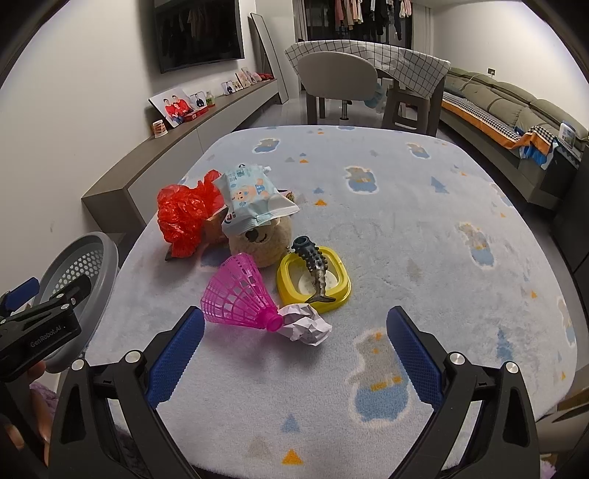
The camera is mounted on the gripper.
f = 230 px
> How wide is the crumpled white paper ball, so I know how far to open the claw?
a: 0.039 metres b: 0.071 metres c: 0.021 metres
a
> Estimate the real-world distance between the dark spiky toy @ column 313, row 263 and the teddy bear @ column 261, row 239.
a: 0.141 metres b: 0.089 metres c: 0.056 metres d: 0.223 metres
c
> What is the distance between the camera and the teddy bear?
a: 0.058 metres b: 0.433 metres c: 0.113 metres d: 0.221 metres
d
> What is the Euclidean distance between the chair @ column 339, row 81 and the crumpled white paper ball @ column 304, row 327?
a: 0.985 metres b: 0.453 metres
a
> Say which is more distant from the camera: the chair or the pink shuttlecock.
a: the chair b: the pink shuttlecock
a
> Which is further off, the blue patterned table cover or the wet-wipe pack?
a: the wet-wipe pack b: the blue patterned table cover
b
